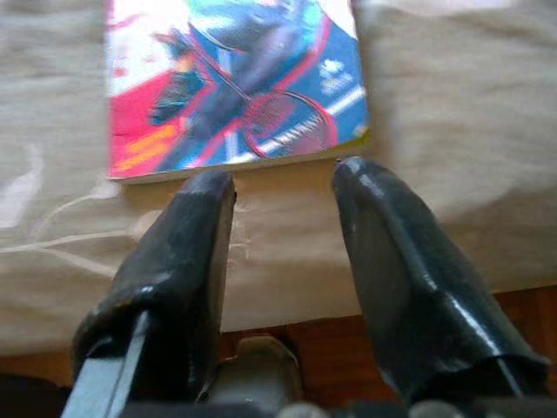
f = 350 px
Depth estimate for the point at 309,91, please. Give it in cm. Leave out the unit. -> 18.6
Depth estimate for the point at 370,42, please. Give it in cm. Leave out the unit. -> 19.3
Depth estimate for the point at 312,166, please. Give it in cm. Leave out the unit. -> 18.8
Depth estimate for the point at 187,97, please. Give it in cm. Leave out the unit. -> 18.8
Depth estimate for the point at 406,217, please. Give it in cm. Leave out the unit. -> 6.5
